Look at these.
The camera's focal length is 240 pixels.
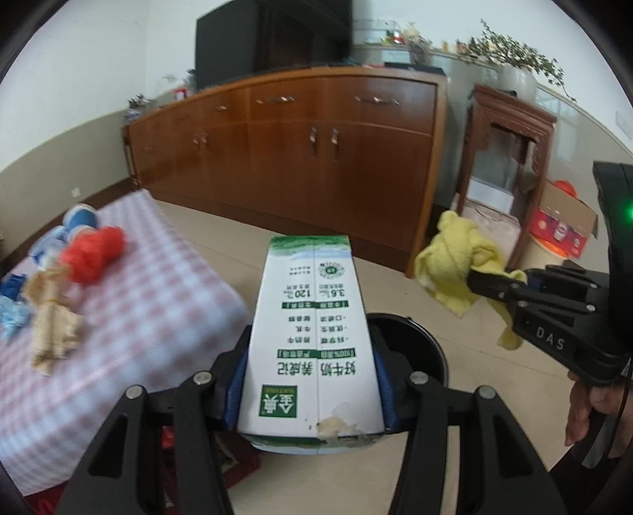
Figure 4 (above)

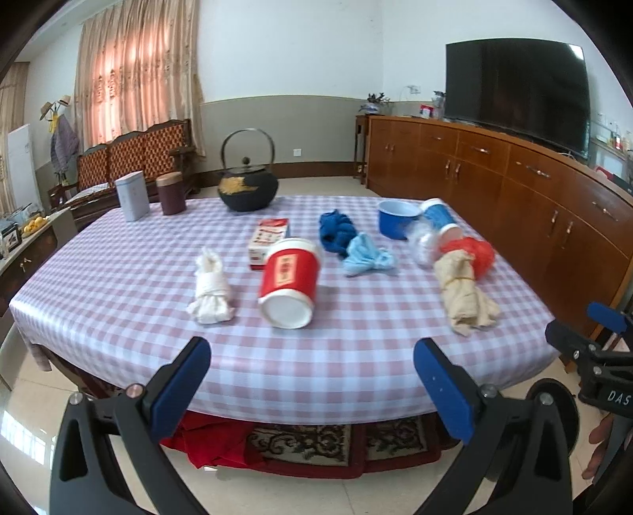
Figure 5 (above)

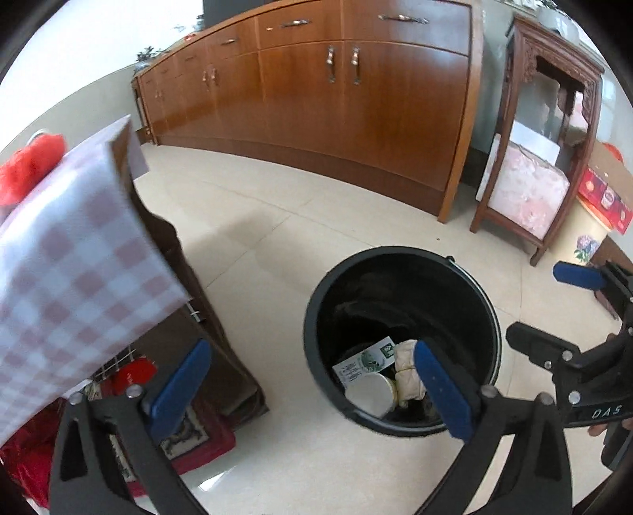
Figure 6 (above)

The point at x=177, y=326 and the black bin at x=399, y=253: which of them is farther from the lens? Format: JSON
{"answer": "black bin at x=399, y=253"}
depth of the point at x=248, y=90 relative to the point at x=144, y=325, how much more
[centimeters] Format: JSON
{"answer_cm": 69.1}
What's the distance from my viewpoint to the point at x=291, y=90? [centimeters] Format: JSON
{"answer_cm": 72.2}
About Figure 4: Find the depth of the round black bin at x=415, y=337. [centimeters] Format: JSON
{"answer_cm": 43.3}
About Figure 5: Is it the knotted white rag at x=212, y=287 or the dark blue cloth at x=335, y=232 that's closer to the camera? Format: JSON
{"answer": "knotted white rag"}
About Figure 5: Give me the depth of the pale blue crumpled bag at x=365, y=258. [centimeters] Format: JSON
{"answer_cm": 32.8}
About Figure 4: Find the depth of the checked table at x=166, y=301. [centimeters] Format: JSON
{"answer_cm": 18.6}
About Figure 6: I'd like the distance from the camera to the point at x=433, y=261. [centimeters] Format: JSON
{"answer_cm": 30.2}
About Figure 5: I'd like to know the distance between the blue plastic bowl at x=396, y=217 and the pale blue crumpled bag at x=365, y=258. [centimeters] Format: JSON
{"answer_cm": 11.9}
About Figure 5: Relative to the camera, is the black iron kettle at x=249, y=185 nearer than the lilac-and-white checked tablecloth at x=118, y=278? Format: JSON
{"answer": false}
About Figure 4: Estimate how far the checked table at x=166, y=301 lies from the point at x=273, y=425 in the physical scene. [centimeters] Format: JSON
{"answer_cm": 16.5}
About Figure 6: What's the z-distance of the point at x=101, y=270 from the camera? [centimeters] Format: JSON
{"answer_cm": 8.4}
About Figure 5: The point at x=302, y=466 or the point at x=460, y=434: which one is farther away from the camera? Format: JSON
{"answer": "point at x=302, y=466"}
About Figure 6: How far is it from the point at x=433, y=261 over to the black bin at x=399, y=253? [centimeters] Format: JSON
{"answer_cm": 5.1}
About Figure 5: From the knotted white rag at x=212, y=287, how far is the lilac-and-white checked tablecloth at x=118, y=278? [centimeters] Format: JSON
{"answer_cm": 22.4}
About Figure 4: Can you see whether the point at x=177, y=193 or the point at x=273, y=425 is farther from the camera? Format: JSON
{"answer": "point at x=177, y=193"}
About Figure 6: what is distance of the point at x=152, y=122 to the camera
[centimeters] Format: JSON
{"answer_cm": 150.2}
